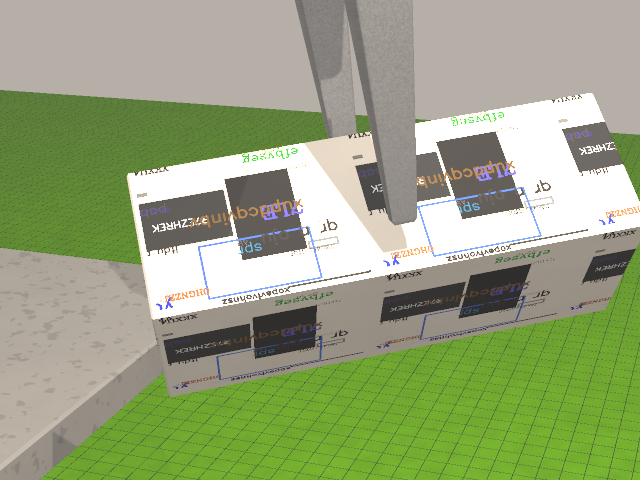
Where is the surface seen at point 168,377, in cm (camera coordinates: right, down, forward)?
(-6.5, 5.9, 50.0)

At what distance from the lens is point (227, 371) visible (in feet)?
1.67

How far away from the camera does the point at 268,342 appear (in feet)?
1.62

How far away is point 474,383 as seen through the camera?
2576 millimetres

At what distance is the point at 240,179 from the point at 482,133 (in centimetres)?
10.5

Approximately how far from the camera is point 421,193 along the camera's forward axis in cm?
48.4

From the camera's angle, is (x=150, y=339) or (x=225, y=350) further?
(x=150, y=339)

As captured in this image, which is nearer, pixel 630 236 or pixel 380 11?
pixel 380 11

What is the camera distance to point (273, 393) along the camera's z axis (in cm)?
253.0

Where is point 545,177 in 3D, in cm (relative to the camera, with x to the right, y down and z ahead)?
(9.4, -2.6, 49.0)

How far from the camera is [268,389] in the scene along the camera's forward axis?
8.365ft

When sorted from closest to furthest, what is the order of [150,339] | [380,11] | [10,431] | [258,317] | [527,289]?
1. [380,11]
2. [258,317]
3. [527,289]
4. [10,431]
5. [150,339]

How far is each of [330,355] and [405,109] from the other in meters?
0.13

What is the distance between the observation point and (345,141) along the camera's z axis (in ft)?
1.63

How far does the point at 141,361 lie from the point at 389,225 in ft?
1.21

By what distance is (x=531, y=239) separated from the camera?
0.47m

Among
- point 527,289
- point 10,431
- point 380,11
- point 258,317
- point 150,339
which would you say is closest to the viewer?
point 380,11

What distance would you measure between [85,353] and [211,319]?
36.0 centimetres

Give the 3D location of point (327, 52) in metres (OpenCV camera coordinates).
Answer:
(0.003, -0.087, 0.545)

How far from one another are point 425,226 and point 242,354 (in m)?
0.10

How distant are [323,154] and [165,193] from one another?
6.8cm

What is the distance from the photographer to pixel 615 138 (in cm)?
482.3
